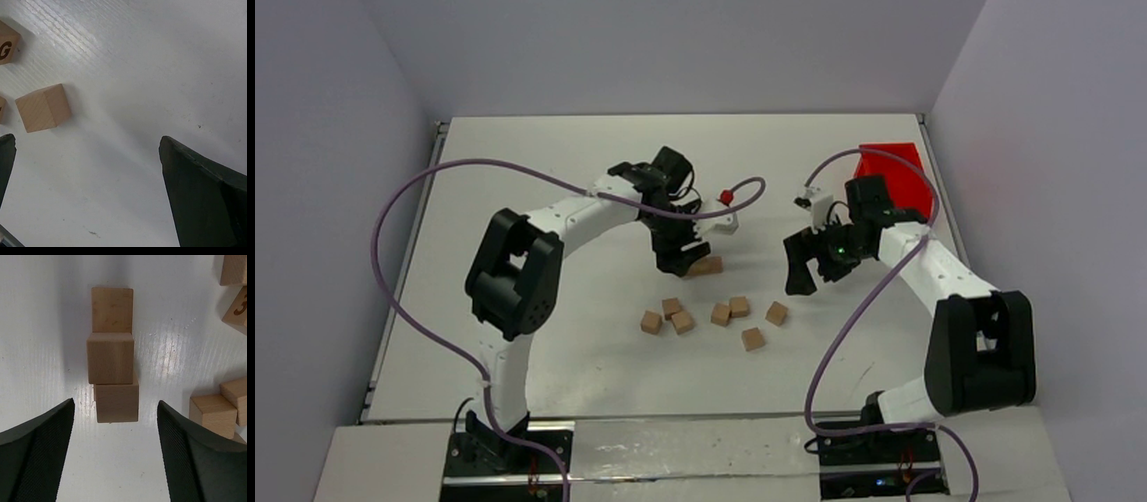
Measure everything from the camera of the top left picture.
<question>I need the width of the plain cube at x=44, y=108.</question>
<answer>Around 4.1 cm.</answer>
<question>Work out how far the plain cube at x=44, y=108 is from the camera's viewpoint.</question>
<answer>Around 19.5 cm.</answer>
